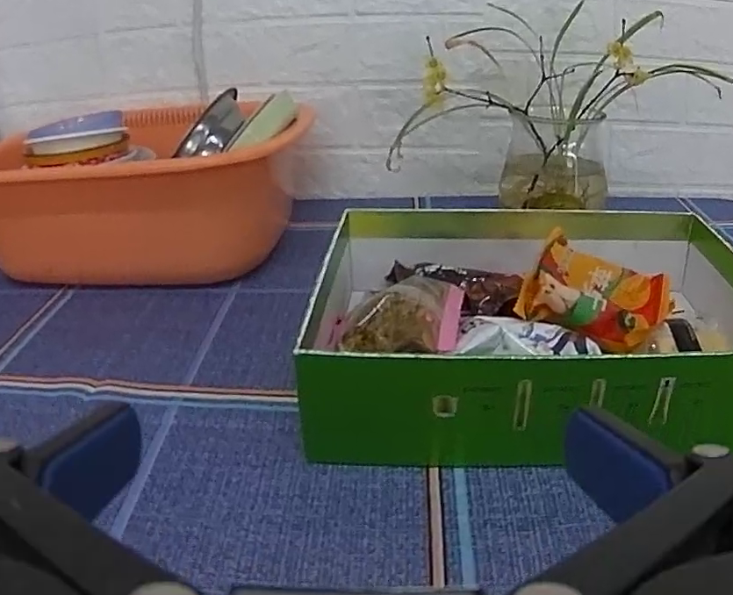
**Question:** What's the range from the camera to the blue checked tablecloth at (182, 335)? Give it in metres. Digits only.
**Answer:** 0.469

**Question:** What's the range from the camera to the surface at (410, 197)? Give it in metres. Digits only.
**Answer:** 0.753

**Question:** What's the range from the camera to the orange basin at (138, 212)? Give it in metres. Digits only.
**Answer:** 0.491

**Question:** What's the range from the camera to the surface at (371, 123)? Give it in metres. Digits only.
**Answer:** 0.716

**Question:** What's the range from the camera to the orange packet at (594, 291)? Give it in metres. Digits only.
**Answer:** 0.379

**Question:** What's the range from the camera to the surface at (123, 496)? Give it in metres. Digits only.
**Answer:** 0.316

